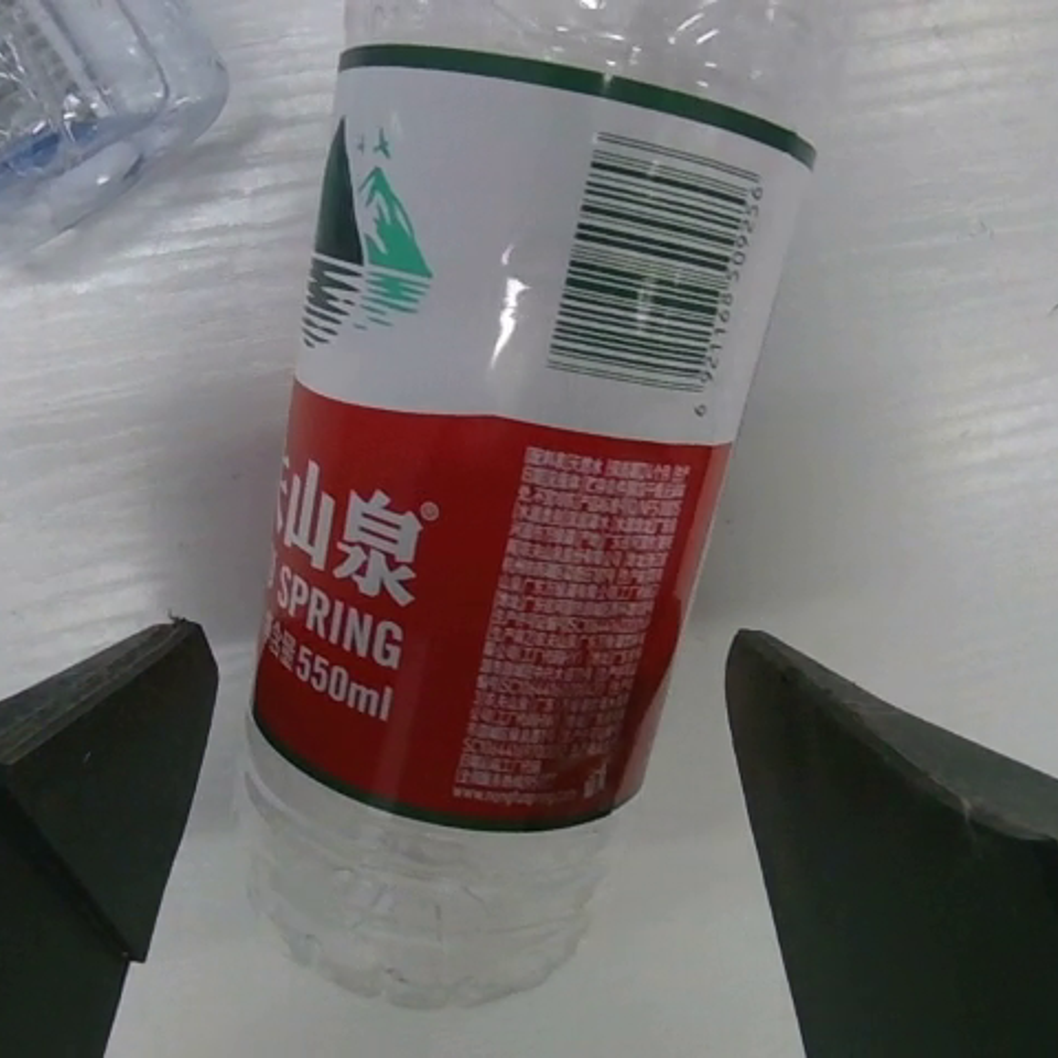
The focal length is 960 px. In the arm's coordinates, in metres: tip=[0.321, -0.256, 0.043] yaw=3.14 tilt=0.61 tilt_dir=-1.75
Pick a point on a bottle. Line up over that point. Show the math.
Bottle: at (569, 155)
Spot straight below the gripper: (465, 645)
Gap right in the image ≈ 0.010 m
Gap up in the image ≈ 0.069 m
Image right, in the arm's axes = (cos(yaw), sin(yaw)) = (cos(3.14), sin(3.14)) = (-1.000, 0.002)
Image up, in the arm's axes = (-sin(yaw), cos(yaw)) = (-0.002, -1.000)
Move = gap right × image right + gap up × image up = 0.010 × (-1.000, 0.002) + 0.069 × (-0.002, -1.000) = (-0.010, -0.069) m
New position = tip + move = (0.321, -0.256) + (-0.010, -0.069) = (0.311, -0.325) m
Distance to move = √((-0.010)² + (-0.069)²) = 0.070 m
Lined up before the move (within 0.02 m)? 0.070 ≥ 0.02, so no
